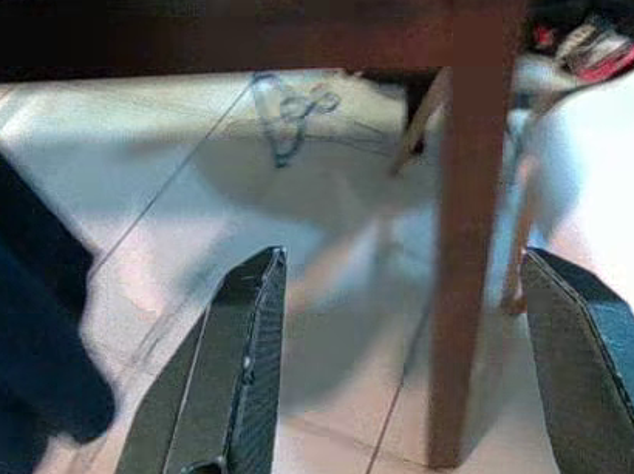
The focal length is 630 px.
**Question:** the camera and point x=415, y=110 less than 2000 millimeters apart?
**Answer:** Yep.

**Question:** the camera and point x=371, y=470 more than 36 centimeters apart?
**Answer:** Yep.

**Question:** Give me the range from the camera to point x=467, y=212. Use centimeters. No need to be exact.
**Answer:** About 48 centimeters.

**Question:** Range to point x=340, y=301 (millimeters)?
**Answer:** About 999 millimeters.

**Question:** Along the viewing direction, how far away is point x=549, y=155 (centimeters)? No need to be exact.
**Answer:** About 62 centimeters.

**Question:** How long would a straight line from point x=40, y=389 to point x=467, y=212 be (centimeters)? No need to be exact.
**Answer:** About 31 centimeters.

